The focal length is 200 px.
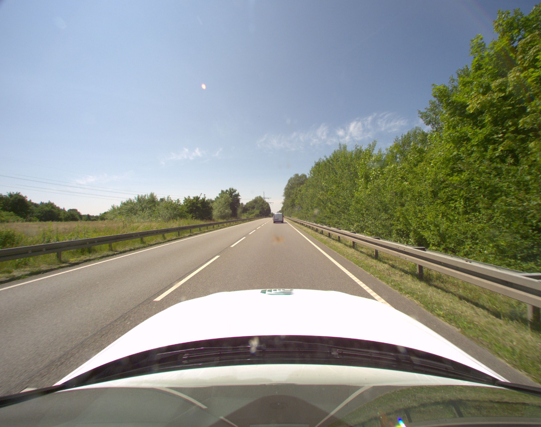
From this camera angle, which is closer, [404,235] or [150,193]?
[404,235]

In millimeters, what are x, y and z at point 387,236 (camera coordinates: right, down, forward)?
(5395, 1137, 9638)

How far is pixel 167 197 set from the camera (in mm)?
28210

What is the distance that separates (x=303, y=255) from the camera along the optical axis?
734 centimetres

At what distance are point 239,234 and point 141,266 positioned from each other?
928cm

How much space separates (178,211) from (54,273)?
23.6m

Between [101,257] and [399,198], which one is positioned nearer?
[101,257]

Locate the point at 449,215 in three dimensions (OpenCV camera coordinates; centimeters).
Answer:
(596, 12, 686)

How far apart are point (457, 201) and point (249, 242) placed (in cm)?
874

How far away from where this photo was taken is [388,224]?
9235 millimetres

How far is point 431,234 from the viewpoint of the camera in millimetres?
7190

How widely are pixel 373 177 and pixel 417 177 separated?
353 cm

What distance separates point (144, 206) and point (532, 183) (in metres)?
43.9

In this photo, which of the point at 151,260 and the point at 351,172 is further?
the point at 351,172

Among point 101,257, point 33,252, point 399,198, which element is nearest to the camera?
point 33,252

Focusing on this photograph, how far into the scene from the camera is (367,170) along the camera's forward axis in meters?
13.8

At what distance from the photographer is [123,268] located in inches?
232

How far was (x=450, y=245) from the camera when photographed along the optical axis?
6.19 meters

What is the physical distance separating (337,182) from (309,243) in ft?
37.2

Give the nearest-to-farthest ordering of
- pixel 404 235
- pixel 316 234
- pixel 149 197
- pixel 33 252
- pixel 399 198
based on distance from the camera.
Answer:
pixel 33 252
pixel 404 235
pixel 399 198
pixel 316 234
pixel 149 197

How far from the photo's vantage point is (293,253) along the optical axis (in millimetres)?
7915

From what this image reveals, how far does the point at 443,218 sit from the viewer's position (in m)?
6.21

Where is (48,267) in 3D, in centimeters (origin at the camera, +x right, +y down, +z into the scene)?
(-670, 161, 600)
